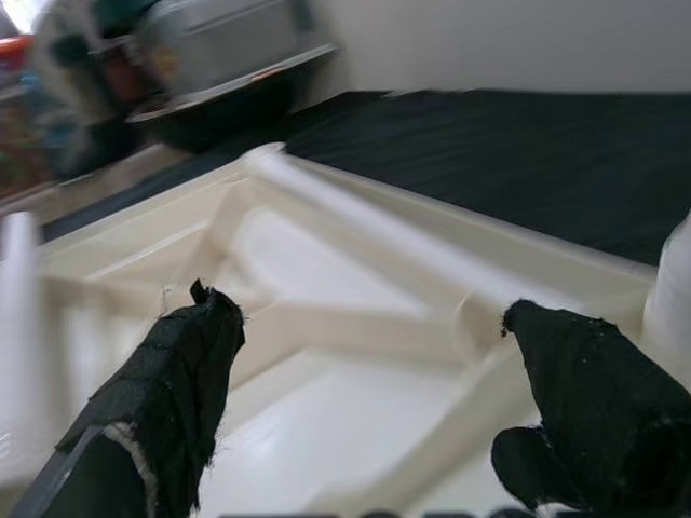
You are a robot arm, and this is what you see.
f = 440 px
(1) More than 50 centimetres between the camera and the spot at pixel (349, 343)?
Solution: No
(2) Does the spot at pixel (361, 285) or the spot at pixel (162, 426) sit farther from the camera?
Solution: Of the spot at pixel (361, 285) and the spot at pixel (162, 426), the one sitting further away is the spot at pixel (361, 285).
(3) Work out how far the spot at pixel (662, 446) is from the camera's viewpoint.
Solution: Relative to the camera, the spot at pixel (662, 446) sits at a depth of 6.2 centimetres.
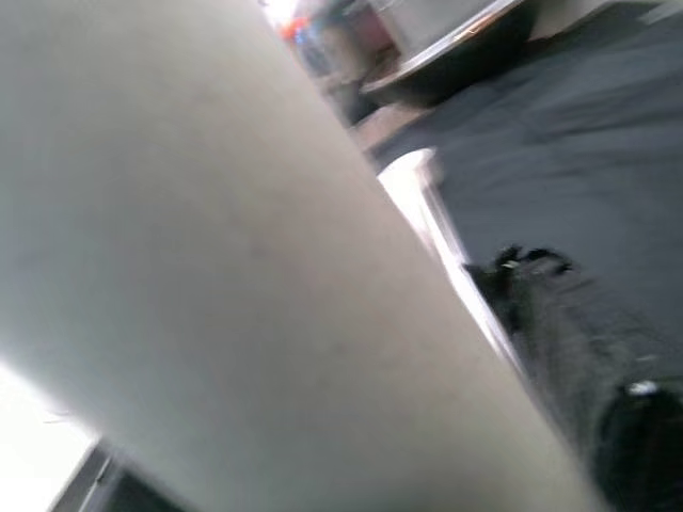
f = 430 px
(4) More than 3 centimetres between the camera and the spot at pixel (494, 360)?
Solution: Yes
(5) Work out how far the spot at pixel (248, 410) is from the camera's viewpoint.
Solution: Relative to the camera, the spot at pixel (248, 410) sits at a depth of 5.2 centimetres.
